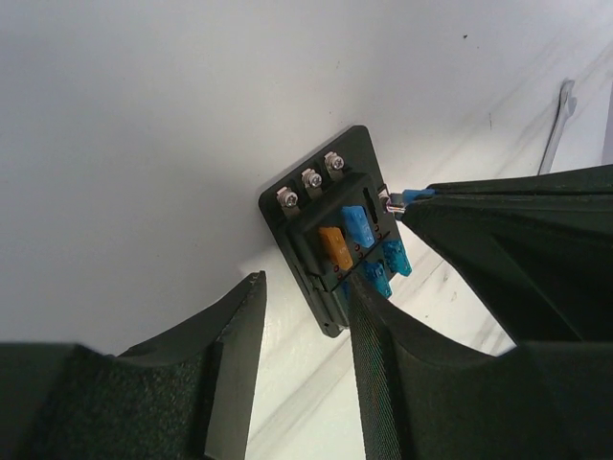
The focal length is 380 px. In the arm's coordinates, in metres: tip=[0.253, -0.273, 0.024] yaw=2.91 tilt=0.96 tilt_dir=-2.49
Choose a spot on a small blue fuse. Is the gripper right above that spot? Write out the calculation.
Small blue fuse: pixel (374, 270)
Going straight down, the gripper lands at: (267, 268)
Gap right in the image ≈ 0.039 m
Gap up in the image ≈ -0.003 m
Image right, in the arm's axes = (cos(yaw), sin(yaw)) = (cos(2.91), sin(2.91)) = (-0.973, 0.230)
Image up, in the arm's axes = (-sin(yaw), cos(yaw)) = (-0.230, -0.973)
Move = gap right × image right + gap up × image up = 0.039 × (-0.973, 0.230) + (-0.003) × (-0.230, -0.973) = (-0.037, 0.012) m
Target = tip + move = (0.253, -0.273) + (-0.037, 0.012) = (0.216, -0.261) m
Length of the move = √((-0.037)² + 0.012²) = 0.039 m
Lined up (within 0.02 m)? 0.039 ≥ 0.02, so no
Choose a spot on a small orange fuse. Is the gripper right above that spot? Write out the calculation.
Small orange fuse: pixel (332, 240)
Going straight down, the gripper lands at: (267, 268)
Gap right in the image ≈ 0.011 m
Gap up in the image ≈ 0.015 m
Image right, in the arm's axes = (cos(yaw), sin(yaw)) = (cos(2.91), sin(2.91)) = (-0.973, 0.230)
Image up, in the arm's axes = (-sin(yaw), cos(yaw)) = (-0.230, -0.973)
Move = gap right × image right + gap up × image up = 0.011 × (-0.973, 0.230) + 0.015 × (-0.230, -0.973) = (-0.014, -0.012) m
Target = tip + move = (0.253, -0.273) + (-0.014, -0.012) = (0.239, -0.285) m
Length of the move = √((-0.014)² + (-0.012)²) = 0.018 m
Lined up (within 0.02 m)? 0.018 < 0.02, so yes
